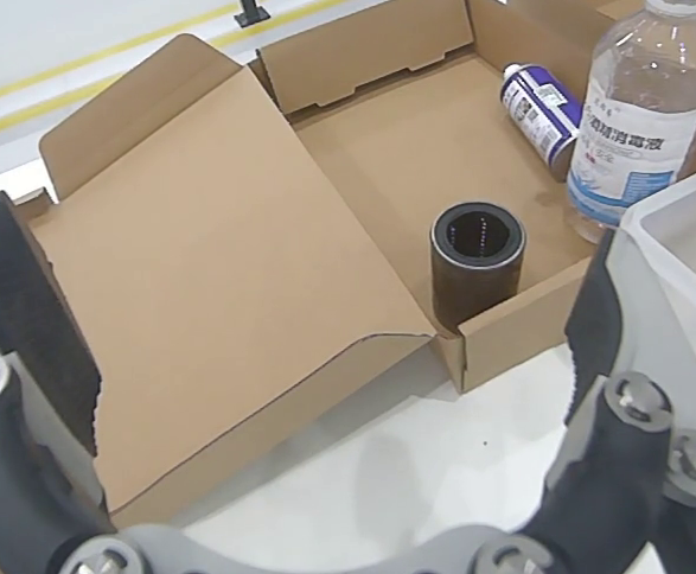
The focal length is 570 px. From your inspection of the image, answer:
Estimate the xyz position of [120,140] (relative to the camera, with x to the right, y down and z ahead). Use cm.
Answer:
(-19.7, -12.5, 46.7)

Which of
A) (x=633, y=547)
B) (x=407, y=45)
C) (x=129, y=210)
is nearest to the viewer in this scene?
(x=633, y=547)

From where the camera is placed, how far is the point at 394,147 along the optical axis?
18.50 inches

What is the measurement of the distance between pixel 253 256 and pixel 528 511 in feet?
0.668

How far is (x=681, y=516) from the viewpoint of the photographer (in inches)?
3.37

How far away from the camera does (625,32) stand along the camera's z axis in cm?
28.4

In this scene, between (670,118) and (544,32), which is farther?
(544,32)

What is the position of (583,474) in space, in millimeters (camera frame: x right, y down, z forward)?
(31, 25, 81)

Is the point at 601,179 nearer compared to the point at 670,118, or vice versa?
the point at 670,118

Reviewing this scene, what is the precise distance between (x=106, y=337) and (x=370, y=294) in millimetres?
184

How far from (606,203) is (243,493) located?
271mm

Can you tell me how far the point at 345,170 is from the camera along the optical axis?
0.460m

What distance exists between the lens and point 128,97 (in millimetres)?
453

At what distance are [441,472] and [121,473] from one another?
17.3cm

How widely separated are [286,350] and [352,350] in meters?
0.068

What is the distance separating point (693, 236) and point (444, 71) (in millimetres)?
282

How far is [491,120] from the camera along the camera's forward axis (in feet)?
1.552

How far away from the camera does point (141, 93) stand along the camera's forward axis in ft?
1.491

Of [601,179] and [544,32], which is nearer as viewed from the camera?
[601,179]

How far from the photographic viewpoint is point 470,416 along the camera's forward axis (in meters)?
0.334

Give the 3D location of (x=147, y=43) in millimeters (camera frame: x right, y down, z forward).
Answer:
(-862, -1041, 2276)

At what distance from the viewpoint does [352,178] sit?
17.89 inches

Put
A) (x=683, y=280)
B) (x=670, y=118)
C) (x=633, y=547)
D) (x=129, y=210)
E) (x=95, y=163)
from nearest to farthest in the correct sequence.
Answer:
1. (x=633, y=547)
2. (x=683, y=280)
3. (x=670, y=118)
4. (x=129, y=210)
5. (x=95, y=163)
